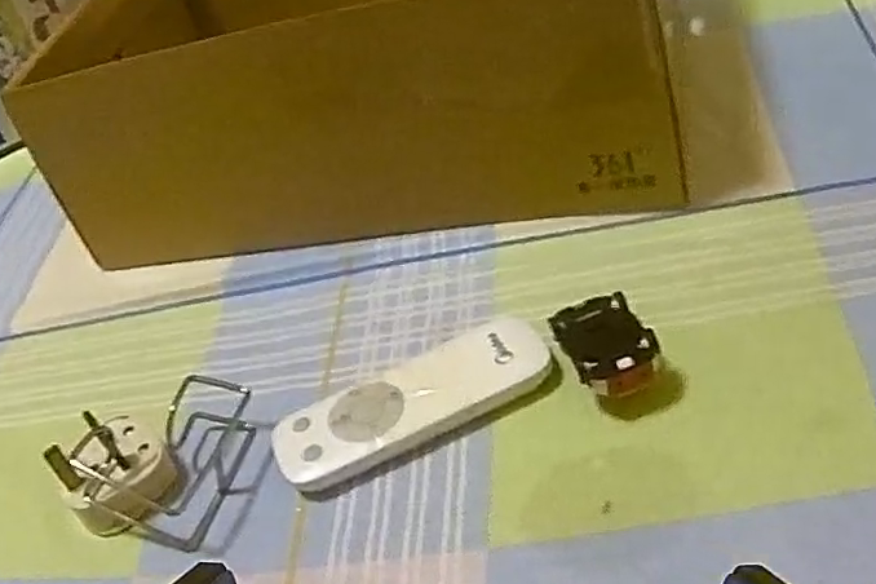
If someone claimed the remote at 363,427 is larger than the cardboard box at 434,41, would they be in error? yes
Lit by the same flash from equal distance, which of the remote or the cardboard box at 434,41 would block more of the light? the cardboard box
